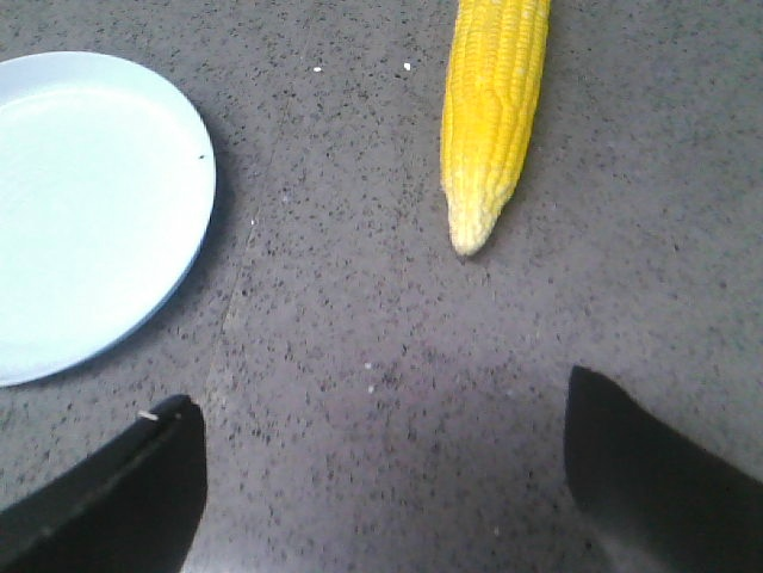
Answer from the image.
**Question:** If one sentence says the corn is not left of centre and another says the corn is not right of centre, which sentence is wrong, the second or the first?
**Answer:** the second

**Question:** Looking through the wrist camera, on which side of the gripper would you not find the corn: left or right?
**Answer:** left

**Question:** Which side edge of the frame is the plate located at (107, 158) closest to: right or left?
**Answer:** left

